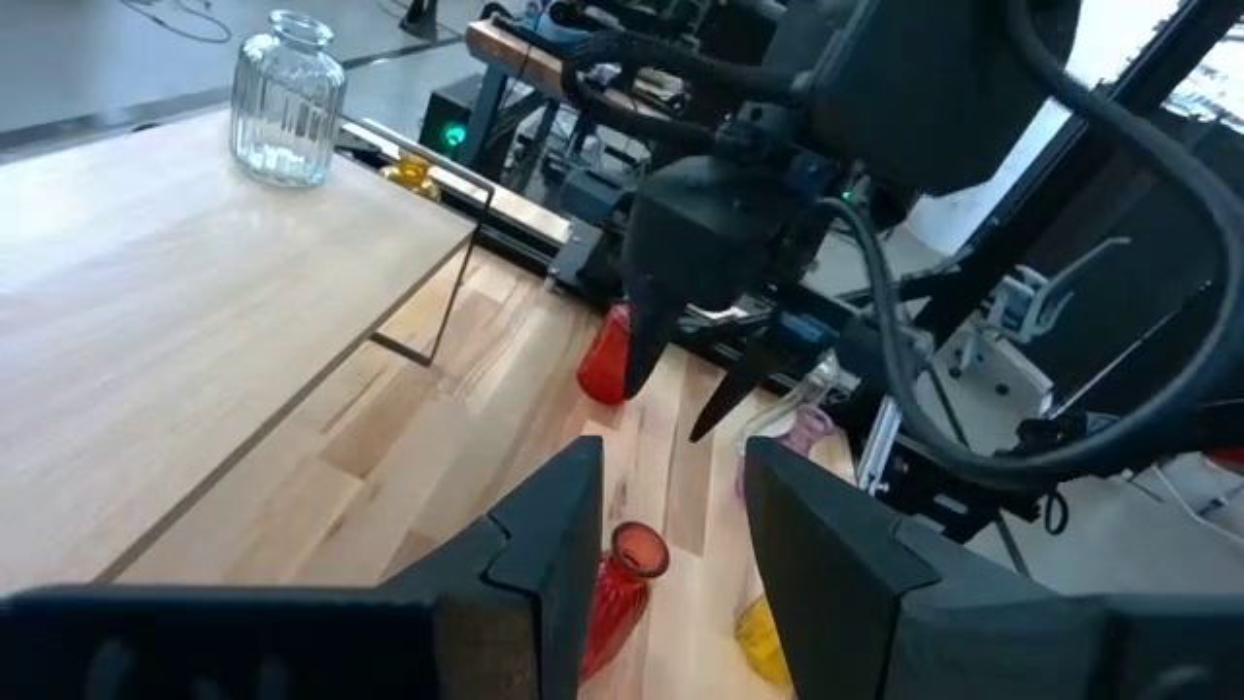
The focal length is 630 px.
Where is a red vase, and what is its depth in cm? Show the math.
Position in the image: (603, 368)
Edges: (600, 400), (606, 319)
Size in pixels = sqrt((606 - 600)^2 + (400 - 319)^2) = 81 px
Real size ≈ 8.3 cm
Distance = focal length * real size / size in pixels = 630 * 8.3 / 81 = 64.6 cm
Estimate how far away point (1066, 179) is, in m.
0.617
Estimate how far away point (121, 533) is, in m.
0.214
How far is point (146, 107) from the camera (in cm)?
213.3
